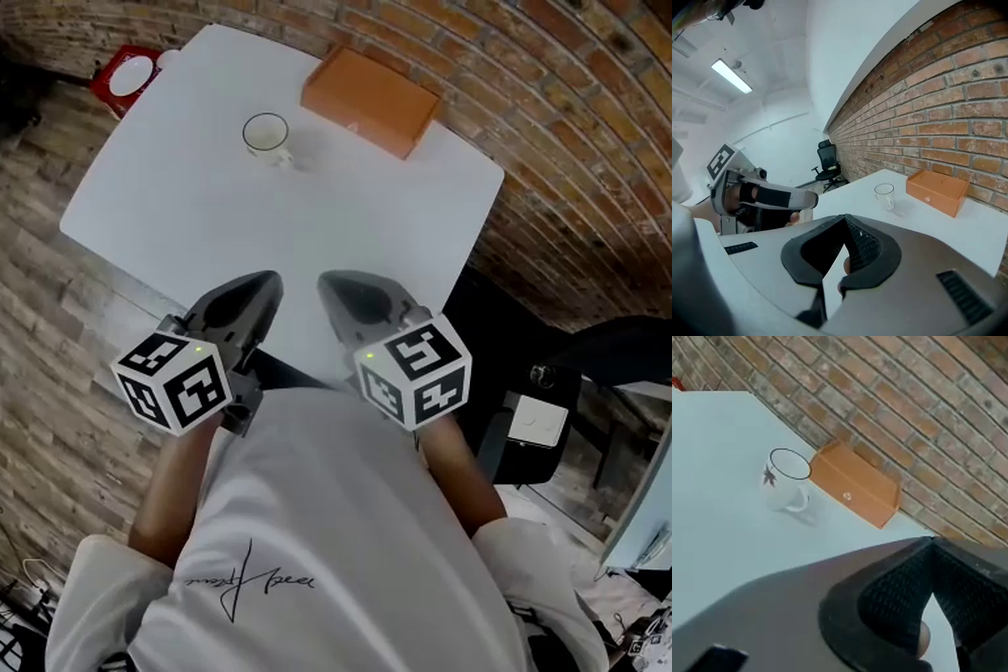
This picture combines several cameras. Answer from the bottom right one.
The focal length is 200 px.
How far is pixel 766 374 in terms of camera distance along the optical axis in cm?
57.2

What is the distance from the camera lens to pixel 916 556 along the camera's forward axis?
9.7 centimetres

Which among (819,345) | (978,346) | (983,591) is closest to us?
(983,591)

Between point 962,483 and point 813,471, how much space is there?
1.406 ft

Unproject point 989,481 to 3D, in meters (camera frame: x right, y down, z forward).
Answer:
(0.446, -0.046, 0.490)

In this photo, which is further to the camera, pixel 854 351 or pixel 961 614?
pixel 854 351

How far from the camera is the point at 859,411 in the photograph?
52.5 cm

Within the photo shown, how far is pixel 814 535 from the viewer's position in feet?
1.336

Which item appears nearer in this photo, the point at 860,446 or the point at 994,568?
the point at 994,568

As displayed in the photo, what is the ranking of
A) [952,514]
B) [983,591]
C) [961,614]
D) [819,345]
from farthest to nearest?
[952,514] > [819,345] > [961,614] > [983,591]

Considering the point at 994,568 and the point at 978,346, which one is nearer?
the point at 994,568

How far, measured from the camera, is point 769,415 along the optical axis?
602 millimetres

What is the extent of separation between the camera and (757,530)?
349mm

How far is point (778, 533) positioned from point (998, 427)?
598 mm

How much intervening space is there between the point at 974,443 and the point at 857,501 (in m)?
0.370

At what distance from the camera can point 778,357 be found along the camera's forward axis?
0.534 m

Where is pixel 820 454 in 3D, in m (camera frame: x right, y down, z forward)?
(-0.049, -0.113, 0.479)

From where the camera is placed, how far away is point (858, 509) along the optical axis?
19.95 inches

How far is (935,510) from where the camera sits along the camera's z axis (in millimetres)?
593

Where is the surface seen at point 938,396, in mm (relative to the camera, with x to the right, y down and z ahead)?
(248, -285, 430)

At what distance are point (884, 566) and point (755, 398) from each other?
2.287 ft

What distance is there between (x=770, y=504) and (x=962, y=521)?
0.557 m

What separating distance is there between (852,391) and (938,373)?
247 mm
